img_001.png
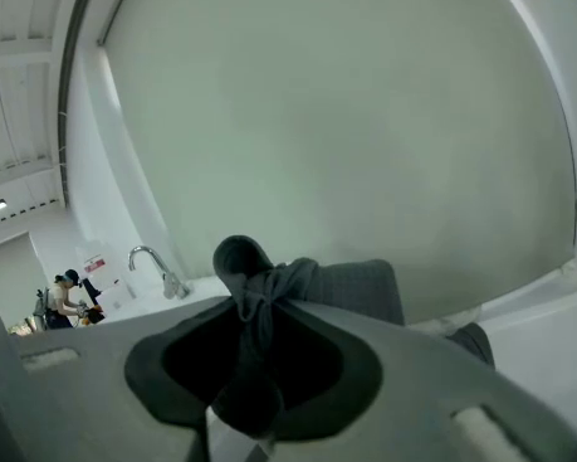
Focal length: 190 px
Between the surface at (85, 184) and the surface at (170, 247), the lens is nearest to the surface at (170, 247).
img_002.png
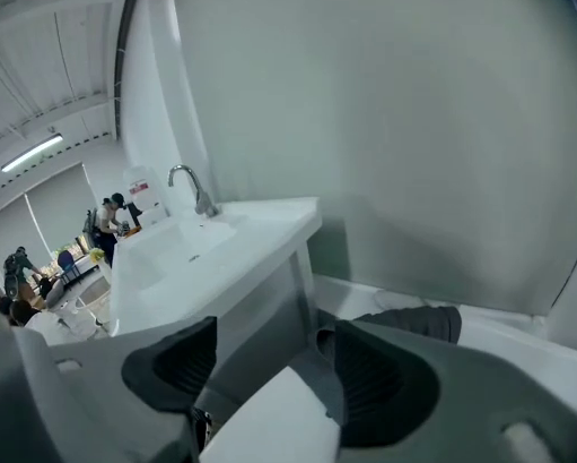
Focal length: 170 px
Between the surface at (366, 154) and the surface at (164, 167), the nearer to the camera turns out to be the surface at (366, 154).
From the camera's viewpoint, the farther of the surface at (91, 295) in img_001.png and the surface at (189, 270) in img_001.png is the surface at (91, 295) in img_001.png.
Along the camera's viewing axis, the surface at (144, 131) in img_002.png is 116.0 cm out.
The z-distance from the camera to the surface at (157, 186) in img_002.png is 150.0 cm.
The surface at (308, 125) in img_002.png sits 50.4 cm from the camera.
